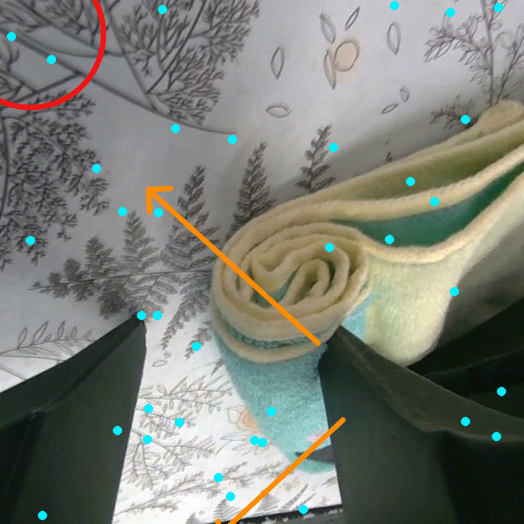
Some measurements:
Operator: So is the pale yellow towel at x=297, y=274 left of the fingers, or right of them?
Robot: Relative to the end effector, the pale yellow towel at x=297, y=274 falls on the right.
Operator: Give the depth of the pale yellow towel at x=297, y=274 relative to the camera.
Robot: The depth of the pale yellow towel at x=297, y=274 is 12.8 centimetres.
